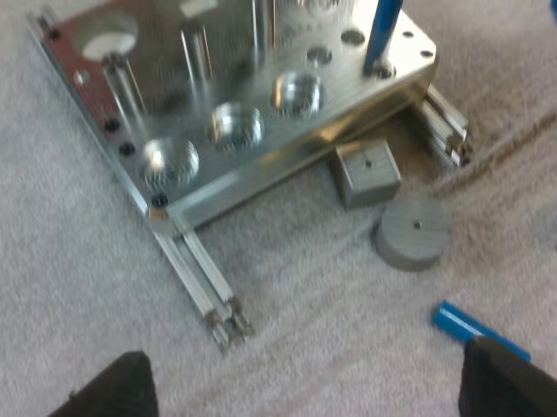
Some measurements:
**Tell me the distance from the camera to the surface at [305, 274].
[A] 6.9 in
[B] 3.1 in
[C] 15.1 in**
C

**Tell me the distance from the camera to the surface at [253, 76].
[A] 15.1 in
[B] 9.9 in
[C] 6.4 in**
A

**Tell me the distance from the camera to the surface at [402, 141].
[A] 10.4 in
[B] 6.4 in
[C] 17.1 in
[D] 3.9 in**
C

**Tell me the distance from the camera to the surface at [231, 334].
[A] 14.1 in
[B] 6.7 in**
A

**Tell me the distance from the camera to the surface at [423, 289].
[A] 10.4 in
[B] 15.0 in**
B

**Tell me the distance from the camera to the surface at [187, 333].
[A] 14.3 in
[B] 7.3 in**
A

